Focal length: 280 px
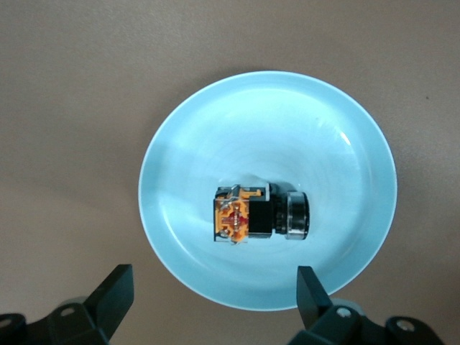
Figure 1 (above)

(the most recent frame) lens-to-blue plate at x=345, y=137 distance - 20 cm.
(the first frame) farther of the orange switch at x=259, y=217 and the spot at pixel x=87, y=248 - The spot at pixel x=87, y=248.
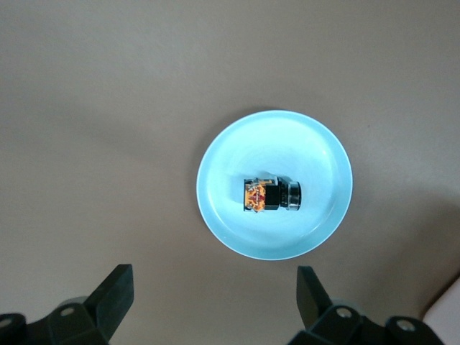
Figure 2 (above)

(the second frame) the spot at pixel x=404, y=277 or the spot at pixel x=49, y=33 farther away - The spot at pixel x=404, y=277.
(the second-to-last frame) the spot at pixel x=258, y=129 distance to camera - 20 cm.
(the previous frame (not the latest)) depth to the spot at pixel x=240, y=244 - 23 cm.
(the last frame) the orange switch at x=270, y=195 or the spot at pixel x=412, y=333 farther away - The orange switch at x=270, y=195.
